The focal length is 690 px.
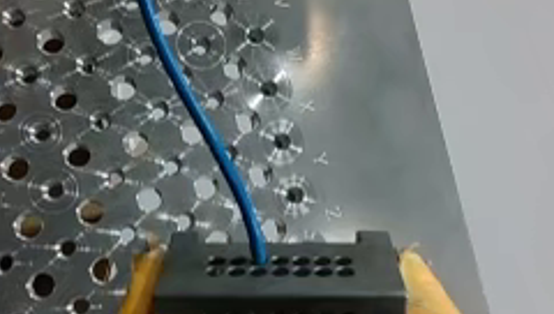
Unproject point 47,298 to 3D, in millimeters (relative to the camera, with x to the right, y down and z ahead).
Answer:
(-75, 46, 225)

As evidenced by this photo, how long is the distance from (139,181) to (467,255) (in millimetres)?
123

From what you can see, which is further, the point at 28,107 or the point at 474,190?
the point at 474,190

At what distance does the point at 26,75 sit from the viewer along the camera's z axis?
0.237 meters

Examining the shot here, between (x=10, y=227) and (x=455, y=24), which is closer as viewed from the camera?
(x=10, y=227)

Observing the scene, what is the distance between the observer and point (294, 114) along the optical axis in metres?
0.252

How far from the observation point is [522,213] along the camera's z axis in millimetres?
277

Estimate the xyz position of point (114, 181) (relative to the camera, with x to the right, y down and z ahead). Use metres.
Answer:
(-0.056, 0.008, 0.238)

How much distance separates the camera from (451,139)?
27.2cm

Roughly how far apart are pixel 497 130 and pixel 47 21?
17.4 centimetres

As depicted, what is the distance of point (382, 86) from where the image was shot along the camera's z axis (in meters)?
0.261

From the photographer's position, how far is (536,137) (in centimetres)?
28.2

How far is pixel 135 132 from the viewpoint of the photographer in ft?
0.787

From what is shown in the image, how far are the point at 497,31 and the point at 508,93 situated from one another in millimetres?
26

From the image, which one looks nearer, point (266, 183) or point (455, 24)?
point (266, 183)

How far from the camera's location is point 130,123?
239mm

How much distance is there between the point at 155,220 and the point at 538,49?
170mm

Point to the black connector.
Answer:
(278,292)
